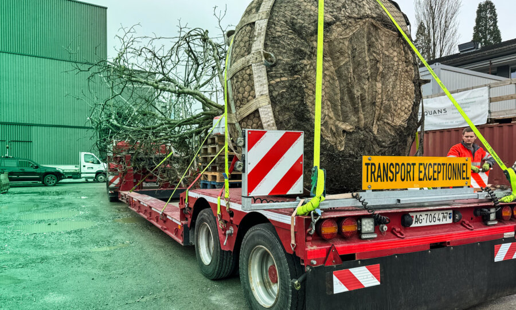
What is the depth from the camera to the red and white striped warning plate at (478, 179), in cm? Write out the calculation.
Edges: (470, 179), (487, 179)
Actual size across the view ≈ 19.9 cm
Apparent size = 487 − 470 = 17 px
Focal length ≈ 340 px
Distance = focal length × actual size ÷ apparent size = 340 × 19.9 ÷ 17 = 398.0 cm
